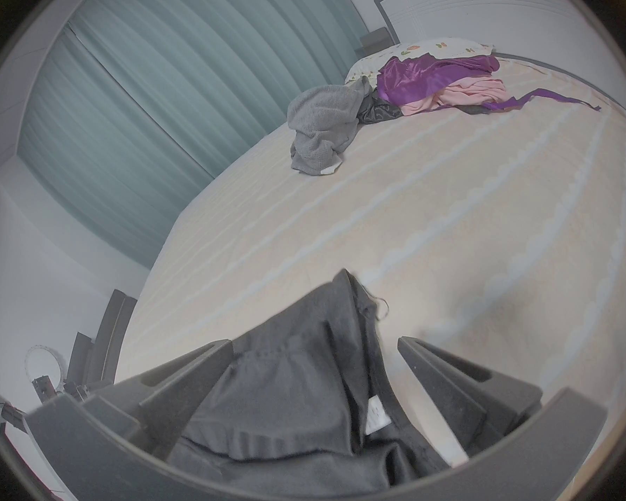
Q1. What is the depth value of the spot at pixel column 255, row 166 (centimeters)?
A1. approximately 63.0 centimeters

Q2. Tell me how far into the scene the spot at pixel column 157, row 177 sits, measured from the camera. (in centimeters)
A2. approximately 120.4 centimeters

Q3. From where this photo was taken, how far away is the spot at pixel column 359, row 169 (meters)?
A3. approximately 0.268 meters

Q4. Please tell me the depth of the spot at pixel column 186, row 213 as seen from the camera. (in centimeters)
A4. approximately 104.2 centimeters

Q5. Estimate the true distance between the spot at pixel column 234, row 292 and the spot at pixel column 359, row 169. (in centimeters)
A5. approximately 27.1 centimeters

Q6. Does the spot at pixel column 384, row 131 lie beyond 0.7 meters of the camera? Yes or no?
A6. no

